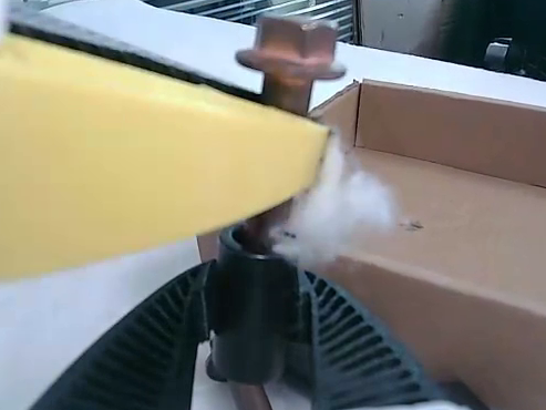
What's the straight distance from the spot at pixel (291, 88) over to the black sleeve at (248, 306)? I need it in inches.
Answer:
About 2.0 inches
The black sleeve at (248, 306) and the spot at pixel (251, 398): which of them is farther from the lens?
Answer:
The spot at pixel (251, 398)
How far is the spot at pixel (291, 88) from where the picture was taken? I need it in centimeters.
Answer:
About 9.6 centimeters
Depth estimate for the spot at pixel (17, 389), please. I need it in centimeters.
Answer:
About 17.2 centimeters
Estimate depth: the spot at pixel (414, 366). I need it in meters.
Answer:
About 0.090 meters
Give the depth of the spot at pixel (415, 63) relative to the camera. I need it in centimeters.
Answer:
About 43.6 centimeters
